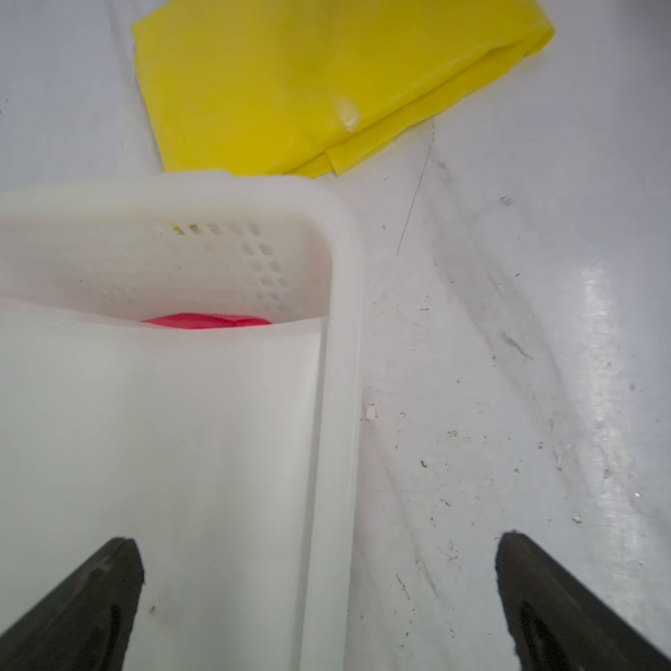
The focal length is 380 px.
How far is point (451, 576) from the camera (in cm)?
19.9
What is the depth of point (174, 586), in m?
0.14
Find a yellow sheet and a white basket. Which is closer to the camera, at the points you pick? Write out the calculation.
Yellow sheet: pixel (278, 87), depth ~ 25.6 cm
White basket: pixel (174, 243), depth ~ 17.5 cm
Compare the depths: 17.5 < 25.6
Closer to the camera: white basket
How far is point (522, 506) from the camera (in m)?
0.20
